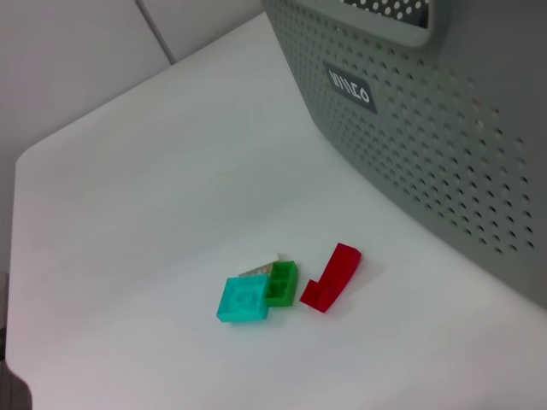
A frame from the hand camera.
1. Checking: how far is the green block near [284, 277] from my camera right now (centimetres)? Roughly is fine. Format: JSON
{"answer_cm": 35}
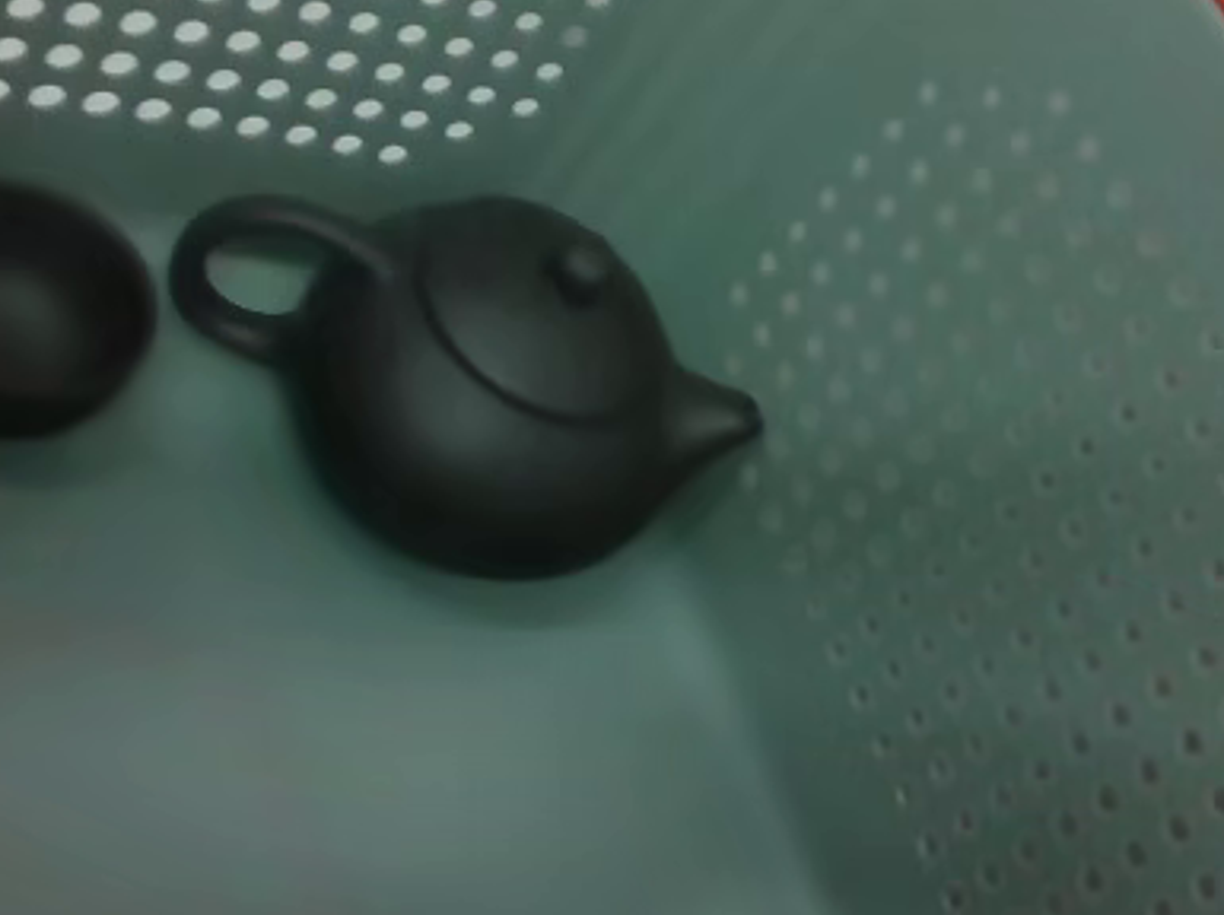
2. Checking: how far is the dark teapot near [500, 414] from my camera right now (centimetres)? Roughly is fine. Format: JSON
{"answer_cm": 35}
